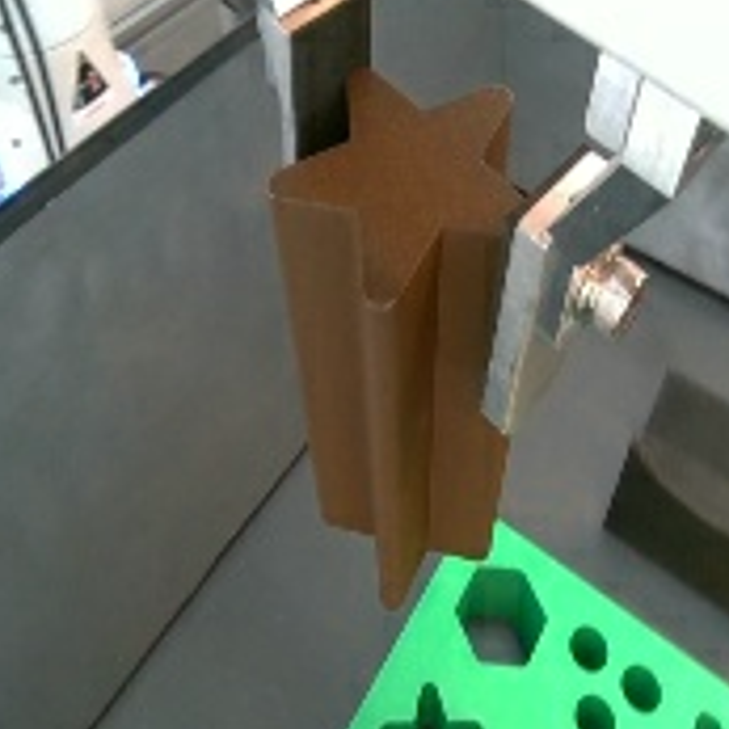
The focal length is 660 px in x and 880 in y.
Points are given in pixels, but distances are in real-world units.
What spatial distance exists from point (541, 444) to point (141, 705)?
32.0 cm

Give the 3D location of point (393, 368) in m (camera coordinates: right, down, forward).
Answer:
(0.005, 0.001, 0.121)

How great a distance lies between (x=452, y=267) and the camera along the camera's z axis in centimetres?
12.7

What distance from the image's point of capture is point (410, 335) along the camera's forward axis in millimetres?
123

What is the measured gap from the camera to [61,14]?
0.550 meters

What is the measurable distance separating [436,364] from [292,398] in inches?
14.77

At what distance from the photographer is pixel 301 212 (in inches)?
5.06

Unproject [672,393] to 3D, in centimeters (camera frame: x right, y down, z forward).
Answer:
(23.4, 1.7, 49.8)

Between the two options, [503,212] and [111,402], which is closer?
[503,212]

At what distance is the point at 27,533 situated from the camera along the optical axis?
389mm

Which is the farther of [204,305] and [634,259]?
[634,259]

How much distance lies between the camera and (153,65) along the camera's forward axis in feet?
2.966

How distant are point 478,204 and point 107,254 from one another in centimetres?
36.3

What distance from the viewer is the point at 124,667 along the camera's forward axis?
0.417 m

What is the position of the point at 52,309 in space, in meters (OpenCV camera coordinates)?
(-0.193, -0.025, 0.411)

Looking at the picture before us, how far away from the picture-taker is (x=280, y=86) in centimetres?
14.4

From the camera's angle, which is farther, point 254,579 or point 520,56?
point 520,56

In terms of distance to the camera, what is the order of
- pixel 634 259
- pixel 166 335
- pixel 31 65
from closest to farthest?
1. pixel 166 335
2. pixel 31 65
3. pixel 634 259

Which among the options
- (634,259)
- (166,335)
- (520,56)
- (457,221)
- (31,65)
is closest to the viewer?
(457,221)

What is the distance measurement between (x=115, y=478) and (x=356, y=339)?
33.5 centimetres

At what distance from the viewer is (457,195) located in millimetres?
128

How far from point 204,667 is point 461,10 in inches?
19.81

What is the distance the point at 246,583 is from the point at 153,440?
98 millimetres
